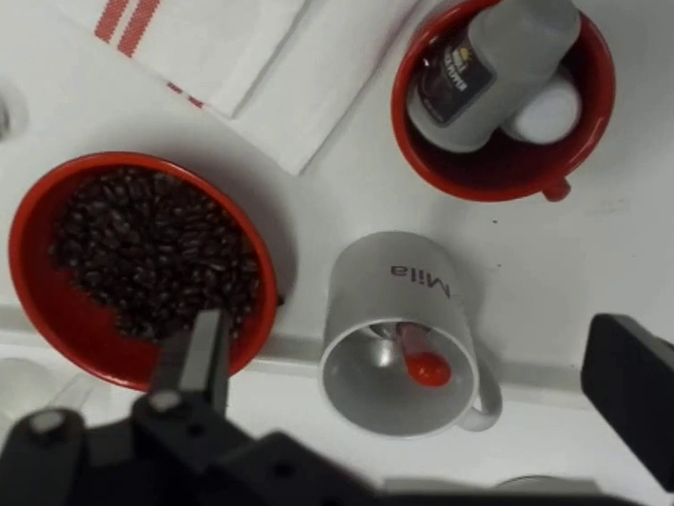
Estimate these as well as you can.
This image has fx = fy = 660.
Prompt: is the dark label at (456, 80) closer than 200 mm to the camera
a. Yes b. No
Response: b.

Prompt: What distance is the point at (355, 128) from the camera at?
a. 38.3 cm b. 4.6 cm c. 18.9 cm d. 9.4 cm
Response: a.

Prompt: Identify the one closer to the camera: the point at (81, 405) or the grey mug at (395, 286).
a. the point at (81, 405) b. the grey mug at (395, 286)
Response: b.

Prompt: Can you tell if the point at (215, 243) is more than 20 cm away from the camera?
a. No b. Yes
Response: b.

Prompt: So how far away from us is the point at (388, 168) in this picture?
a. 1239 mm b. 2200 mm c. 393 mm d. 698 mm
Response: c.

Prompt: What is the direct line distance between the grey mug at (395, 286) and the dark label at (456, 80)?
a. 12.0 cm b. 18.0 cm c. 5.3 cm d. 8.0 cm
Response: a.

